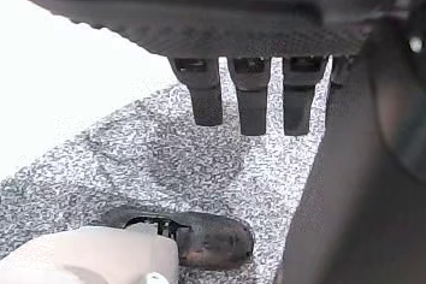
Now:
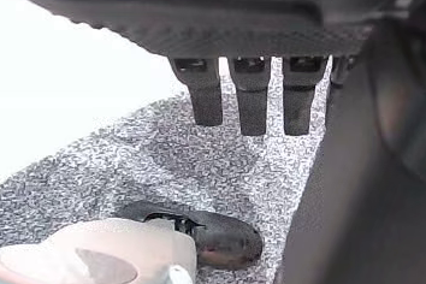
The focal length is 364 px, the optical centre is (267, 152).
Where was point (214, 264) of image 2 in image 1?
[204, 265]
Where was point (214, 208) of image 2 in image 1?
[200, 208]
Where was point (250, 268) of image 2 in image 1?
[243, 266]
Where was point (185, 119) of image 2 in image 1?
[163, 118]
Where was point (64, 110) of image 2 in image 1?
[36, 118]
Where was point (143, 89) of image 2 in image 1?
[117, 91]
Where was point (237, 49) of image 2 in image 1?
on the gripper
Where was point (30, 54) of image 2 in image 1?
out of view
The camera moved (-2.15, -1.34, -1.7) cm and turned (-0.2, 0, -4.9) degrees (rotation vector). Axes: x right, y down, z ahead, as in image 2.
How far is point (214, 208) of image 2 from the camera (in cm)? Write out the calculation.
Match in image 1: (200, 208)
Lens distortion: small
Without the rotation = (200, 208) rotated by (0.2, 0, 4.9) degrees = (196, 201)
Shift in x = 196 - 214 = -18 px
Pixels from centre = 196 - 267 = -71 px
Depth = (focal length * move right - pixels from centre * move ahead) / shift = (364 * (-2.15) - (-71) * (-1.7)) / (-18) = (-782.6 - 120.7) / (-18) = -903.3 / (-18) = 50.2 cm
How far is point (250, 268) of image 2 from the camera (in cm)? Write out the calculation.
Match in image 1: (243, 266)
Lens distortion: small
Without the rotation = (243, 266) rotated by (0.2, 0, 4.9) degrees = (233, 262)
Shift in x = 233 - 250 = -17 px
Pixels from centre = 233 - 267 = -34 px
Depth = (focal length * move right - pixels from centre * move ahead) / shift = (364 * (-2.15) - (-34) * (-1.7)) / (-17) = (-782.6 - 57.8) / (-17) = -840.4 / (-17) = 49.4 cm
